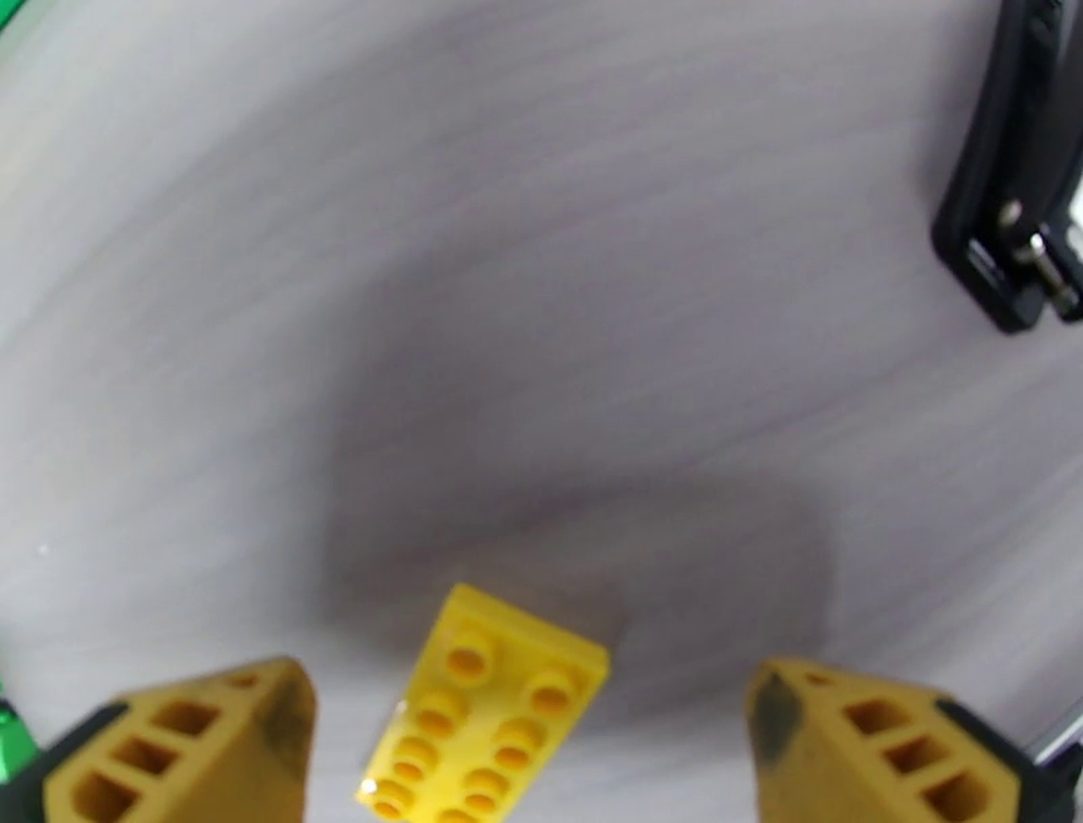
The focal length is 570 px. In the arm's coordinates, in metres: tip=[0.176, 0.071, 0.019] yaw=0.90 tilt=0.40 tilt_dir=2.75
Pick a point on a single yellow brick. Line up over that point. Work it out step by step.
Single yellow brick: at (481, 718)
Going straight down, the gripper lands at: (550, 697)
Offset right in the picture ≈ -0.013 m
Offset up in the picture ≈ -0.006 m
Picture right, in the arm's axes = (cos(yaw), sin(yaw)) = (cos(0.90), sin(0.90)) = (0.622, 0.783)
Picture up, in the arm's axes = (-sin(yaw), cos(yaw)) = (-0.783, 0.622)
Move = offset right × picture right + offset up × picture up = -0.013 × (0.622, 0.783) + (-0.006) × (-0.783, 0.622) = (-0.003, -0.014) m
New position = tip + move = (0.176, 0.071) + (-0.003, -0.014) = (0.173, 0.057) m
Distance to move = √((-0.003)² + (-0.014)²) = 0.014 m
Lined up before the move (within 0.02 m)? 0.014 < 0.02, so yes
